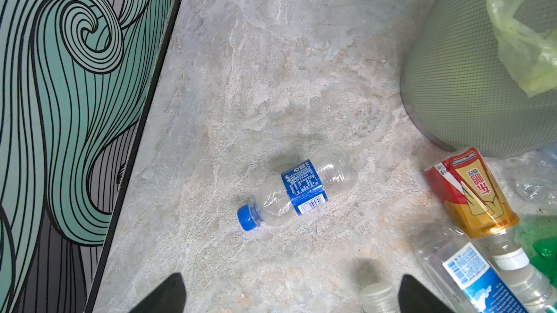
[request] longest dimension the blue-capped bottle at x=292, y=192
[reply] ~6.4 inches
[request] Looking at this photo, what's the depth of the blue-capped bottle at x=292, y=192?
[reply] ~11.0 inches
